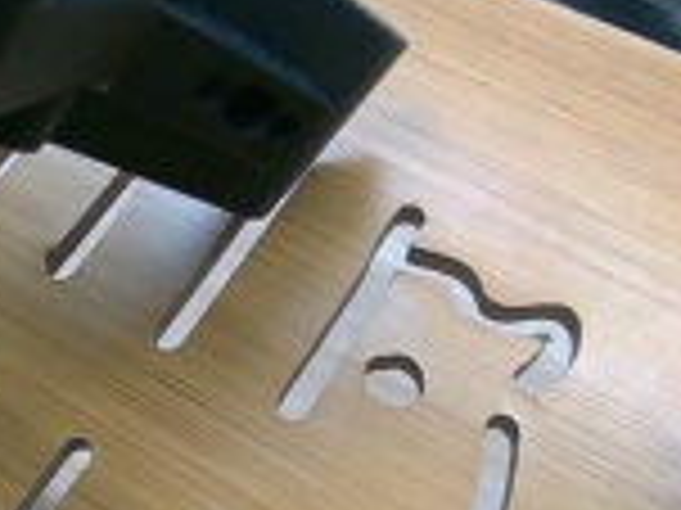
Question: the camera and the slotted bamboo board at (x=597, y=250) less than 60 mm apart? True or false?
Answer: False.

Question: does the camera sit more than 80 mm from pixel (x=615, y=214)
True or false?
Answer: True.

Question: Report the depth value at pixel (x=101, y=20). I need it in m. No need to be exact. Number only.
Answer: 0.06

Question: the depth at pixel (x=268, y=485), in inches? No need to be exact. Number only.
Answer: 3

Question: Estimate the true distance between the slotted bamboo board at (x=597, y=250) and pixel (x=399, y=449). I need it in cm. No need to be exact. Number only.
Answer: 3

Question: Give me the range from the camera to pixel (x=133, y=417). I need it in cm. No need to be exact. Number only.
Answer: 9

